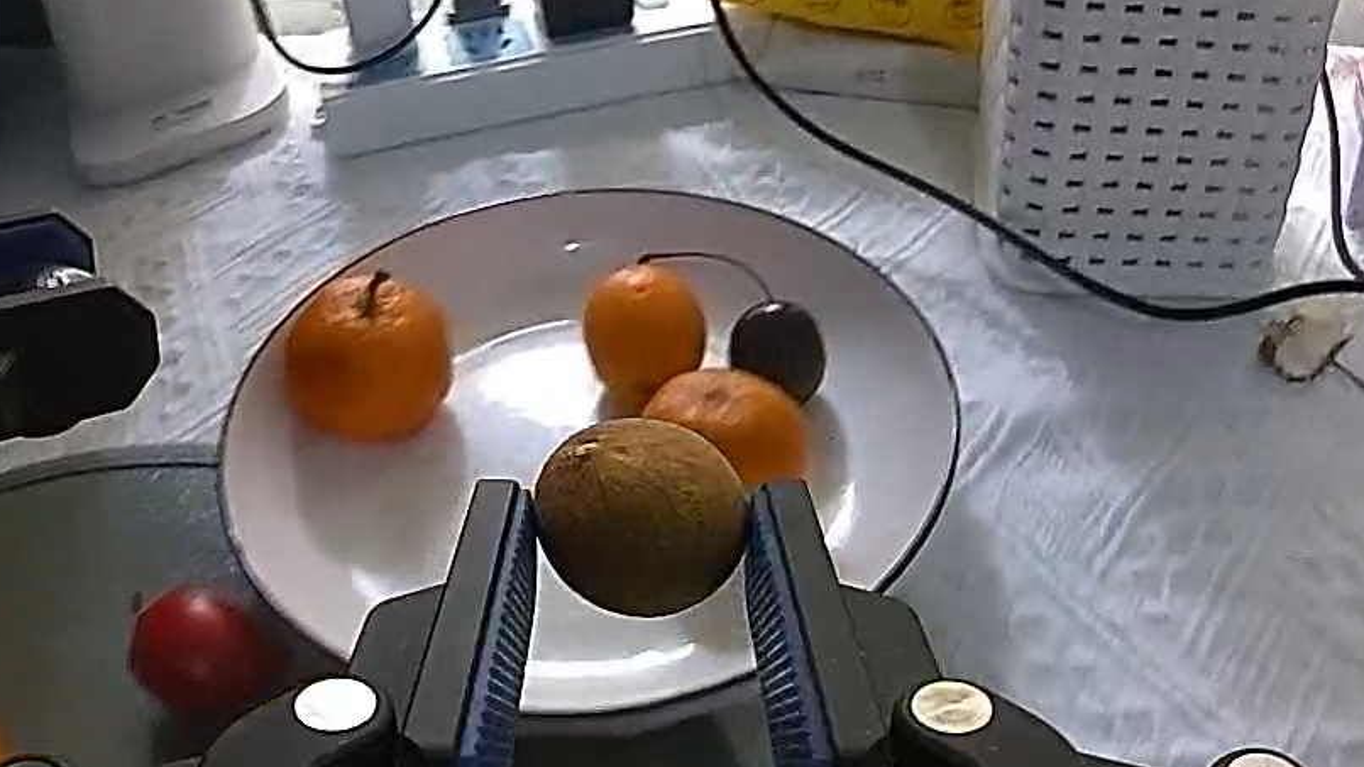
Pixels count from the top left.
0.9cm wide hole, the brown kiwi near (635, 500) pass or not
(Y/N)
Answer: N
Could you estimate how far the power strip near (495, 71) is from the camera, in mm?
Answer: 404mm
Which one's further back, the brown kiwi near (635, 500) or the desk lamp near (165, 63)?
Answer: the desk lamp
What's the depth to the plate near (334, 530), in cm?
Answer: 24.0cm
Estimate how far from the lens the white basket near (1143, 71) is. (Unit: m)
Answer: 0.255m
